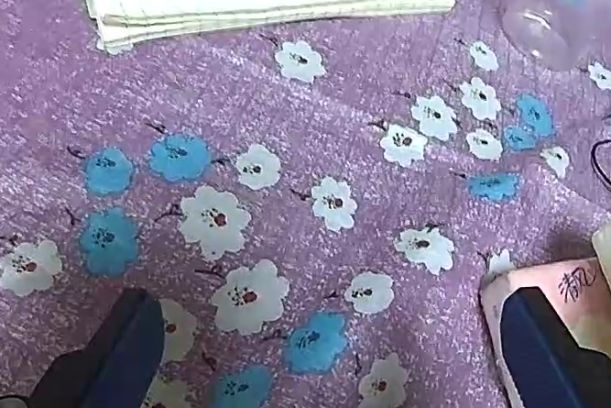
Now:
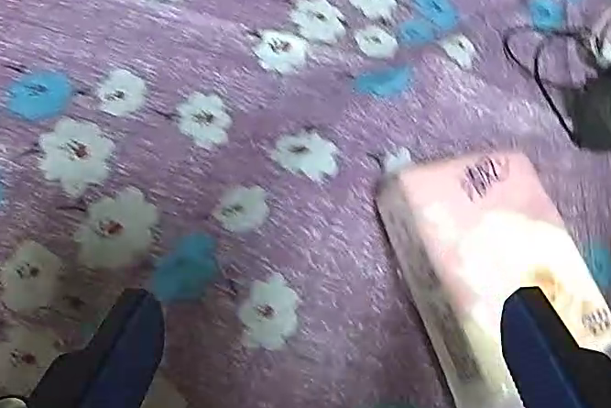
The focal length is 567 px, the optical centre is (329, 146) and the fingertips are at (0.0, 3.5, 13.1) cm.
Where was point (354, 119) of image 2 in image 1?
[467, 219]
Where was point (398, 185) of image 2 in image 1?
[500, 283]
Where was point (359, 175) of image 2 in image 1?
[469, 272]
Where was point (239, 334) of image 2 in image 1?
[356, 404]
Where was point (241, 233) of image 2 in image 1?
[369, 315]
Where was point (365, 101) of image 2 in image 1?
[477, 202]
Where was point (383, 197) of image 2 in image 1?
[486, 293]
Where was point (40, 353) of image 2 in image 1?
[171, 404]
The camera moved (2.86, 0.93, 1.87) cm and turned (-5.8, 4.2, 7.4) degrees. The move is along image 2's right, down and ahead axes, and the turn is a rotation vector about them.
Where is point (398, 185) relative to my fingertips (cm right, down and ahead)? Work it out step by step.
Same point in image 1: (500, 283)
Lens distortion: too large to triangulate
Estimated depth: about 16.4 cm
Right of the camera = (x - centre x) * depth / focal length = (398 - 329) * 16.4 / 567 = 2.0 cm
Down from the camera = (y - centre y) * depth / focal length = (185 - 146) * 16.4 / 567 = 1.1 cm
Offset = (right, down, depth) - fingertips = (2.0, 1.1, 16.4) - (0.0, 3.5, 13.1) = (2.0, -2.4, 3.3) cm
Would the fingertips close on that exact spot? no
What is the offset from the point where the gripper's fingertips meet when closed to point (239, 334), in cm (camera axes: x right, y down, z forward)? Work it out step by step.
Same point in image 1: (356, 404)
Lens distortion: too large to triangulate
Estimated depth: about 14.1 cm
Right of the camera: about -2.4 cm
Down from the camera: about 4.9 cm
Offset = (right, down, depth) - fingertips = (-2.4, 4.9, 14.1) - (0.0, 3.5, 13.1) = (-2.4, 1.4, 1.0) cm
Would the fingertips close on that exact spot? maybe
